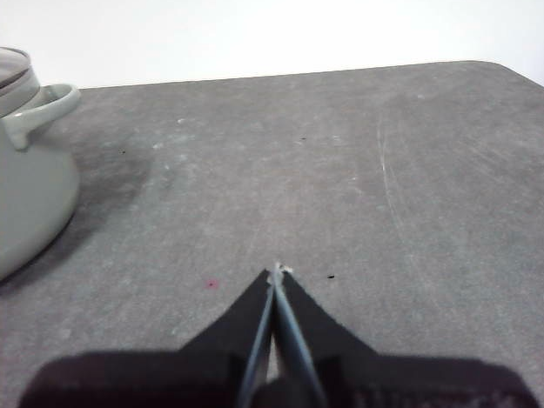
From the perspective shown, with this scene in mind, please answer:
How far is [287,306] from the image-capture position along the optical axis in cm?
10.0

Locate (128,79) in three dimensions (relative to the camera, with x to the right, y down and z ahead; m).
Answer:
(-0.263, -0.229, 0.727)

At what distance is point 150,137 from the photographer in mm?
527

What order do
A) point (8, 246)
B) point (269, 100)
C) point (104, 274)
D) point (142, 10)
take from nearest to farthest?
point (8, 246) → point (104, 274) → point (269, 100) → point (142, 10)

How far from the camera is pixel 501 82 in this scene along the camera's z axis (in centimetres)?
61.2

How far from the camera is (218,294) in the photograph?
0.285 m

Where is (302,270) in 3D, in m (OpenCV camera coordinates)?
(0.023, 0.051, 0.298)

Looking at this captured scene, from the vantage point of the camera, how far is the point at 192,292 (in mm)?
287

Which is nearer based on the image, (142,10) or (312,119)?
(312,119)

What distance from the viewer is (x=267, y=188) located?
0.399 meters

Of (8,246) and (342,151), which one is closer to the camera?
(8,246)

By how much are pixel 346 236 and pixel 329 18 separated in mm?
486

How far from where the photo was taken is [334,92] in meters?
0.630

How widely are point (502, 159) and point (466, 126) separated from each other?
89 mm

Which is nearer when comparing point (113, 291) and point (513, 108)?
point (113, 291)

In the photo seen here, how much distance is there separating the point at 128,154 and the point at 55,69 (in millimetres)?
359

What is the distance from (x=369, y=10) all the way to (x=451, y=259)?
0.522 m

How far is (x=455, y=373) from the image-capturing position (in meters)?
0.055

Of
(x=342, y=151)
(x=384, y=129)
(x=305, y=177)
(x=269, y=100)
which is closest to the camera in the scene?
(x=305, y=177)

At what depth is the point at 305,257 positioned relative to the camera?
310mm

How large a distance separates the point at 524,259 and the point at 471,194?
3.52 inches

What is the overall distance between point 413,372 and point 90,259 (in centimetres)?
32.0

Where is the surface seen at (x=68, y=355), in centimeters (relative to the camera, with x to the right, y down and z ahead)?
(-12.8, 9.5, 25.1)
